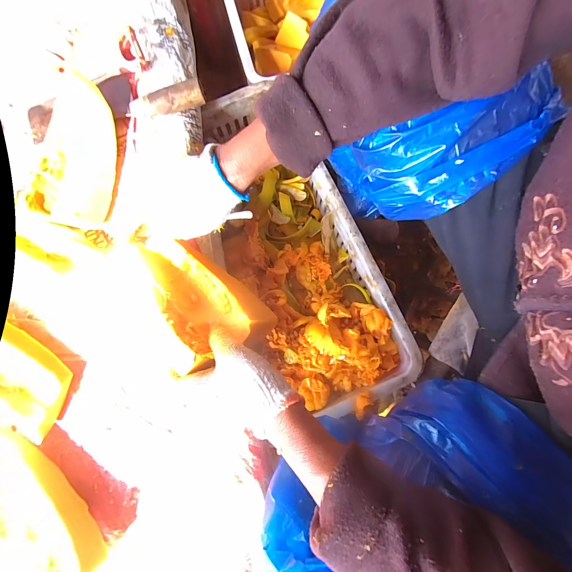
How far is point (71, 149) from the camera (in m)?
0.36
